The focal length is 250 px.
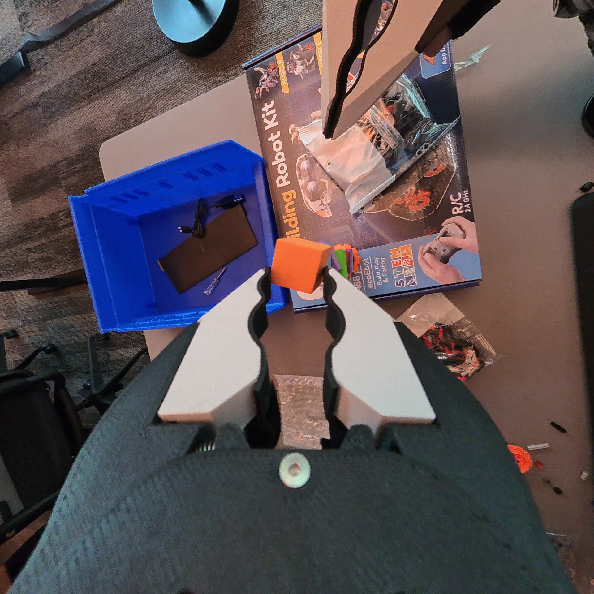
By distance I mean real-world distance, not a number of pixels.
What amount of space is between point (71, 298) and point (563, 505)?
2.199m

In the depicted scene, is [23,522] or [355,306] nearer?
[355,306]

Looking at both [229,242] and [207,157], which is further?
[229,242]

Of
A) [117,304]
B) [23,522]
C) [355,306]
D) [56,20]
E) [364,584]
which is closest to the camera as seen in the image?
[364,584]

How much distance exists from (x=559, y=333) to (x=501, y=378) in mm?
85

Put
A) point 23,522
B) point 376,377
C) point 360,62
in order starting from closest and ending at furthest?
point 376,377, point 360,62, point 23,522

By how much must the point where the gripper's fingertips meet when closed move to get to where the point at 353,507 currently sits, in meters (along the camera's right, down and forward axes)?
(0.010, 0.053, -0.107)

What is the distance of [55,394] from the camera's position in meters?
1.058

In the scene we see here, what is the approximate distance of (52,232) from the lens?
1540mm

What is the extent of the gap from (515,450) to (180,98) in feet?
5.391

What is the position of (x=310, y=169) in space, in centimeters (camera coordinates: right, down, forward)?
(1.7, -15.7, 30.7)

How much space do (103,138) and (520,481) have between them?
6.195ft

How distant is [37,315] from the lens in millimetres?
1704

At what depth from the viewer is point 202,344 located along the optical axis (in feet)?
0.273

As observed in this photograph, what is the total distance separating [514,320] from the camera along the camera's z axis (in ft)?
1.043

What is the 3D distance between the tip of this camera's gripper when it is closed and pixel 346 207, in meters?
0.186

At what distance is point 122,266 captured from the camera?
42.7cm

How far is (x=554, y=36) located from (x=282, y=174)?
1.070 ft

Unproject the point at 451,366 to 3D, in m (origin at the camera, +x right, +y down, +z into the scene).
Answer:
(0.211, 0.095, 0.340)

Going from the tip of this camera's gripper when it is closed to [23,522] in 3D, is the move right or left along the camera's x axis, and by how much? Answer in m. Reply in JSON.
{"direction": "left", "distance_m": 0.951}

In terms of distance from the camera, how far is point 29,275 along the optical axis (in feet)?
5.458

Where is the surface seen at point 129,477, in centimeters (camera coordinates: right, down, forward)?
(-3.4, 3.7, 5.1)

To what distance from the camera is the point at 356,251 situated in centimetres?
29.7

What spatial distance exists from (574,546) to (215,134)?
0.780 m

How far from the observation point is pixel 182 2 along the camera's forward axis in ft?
3.407

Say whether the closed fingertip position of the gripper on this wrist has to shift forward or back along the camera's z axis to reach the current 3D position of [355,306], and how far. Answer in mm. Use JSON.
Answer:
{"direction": "back", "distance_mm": 50}
